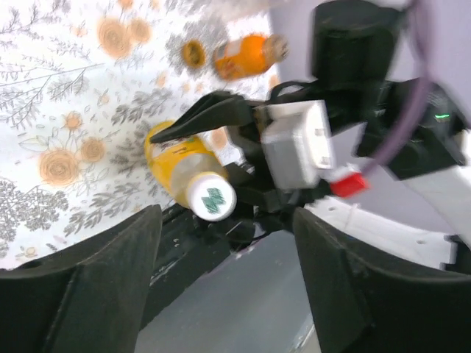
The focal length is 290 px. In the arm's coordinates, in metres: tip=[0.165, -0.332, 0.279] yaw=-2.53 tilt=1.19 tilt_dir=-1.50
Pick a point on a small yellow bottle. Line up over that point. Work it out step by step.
Small yellow bottle: at (188, 170)
Spot straight below the gripper: (45, 201)
Gap right in the image: about 0.031 m
Gap up in the image: about 0.026 m
Image right, in the arm's axes = (cos(yaw), sin(yaw)) = (cos(-2.53), sin(-2.53)) = (-0.819, -0.574)
Image up, in the arm's axes = (-sin(yaw), cos(yaw)) = (0.574, -0.819)
Move = gap right * image right + gap up * image up = 0.031 * (-0.819, -0.574) + 0.026 * (0.574, -0.819) = (-0.010, -0.039) m
Target = tip + move = (0.165, -0.332) + (-0.010, -0.039) = (0.155, -0.371) m
Distance to move = sqrt((-0.010)^2 + (-0.039)^2) = 0.040 m
Lined up before the move (within 0.02 m)? 0.040 >= 0.02, so no
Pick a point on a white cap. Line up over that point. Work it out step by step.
White cap: at (211, 198)
Spot straight below the gripper: (45, 201)
Gap right in the image: about 0.025 m
Gap up in the image: about 0.006 m
Image right, in the arm's axes = (cos(yaw), sin(yaw)) = (cos(-2.53), sin(-2.53)) = (-0.819, -0.574)
Image up, in the arm's axes = (-sin(yaw), cos(yaw)) = (0.574, -0.819)
Move = gap right * image right + gap up * image up = 0.025 * (-0.819, -0.574) + 0.006 * (0.574, -0.819) = (-0.017, -0.019) m
Target = tip + move = (0.165, -0.332) + (-0.017, -0.019) = (0.148, -0.351) m
Distance to move = sqrt((-0.017)^2 + (-0.019)^2) = 0.025 m
Lined up before the move (within 0.02 m)? 0.025 >= 0.02, so no
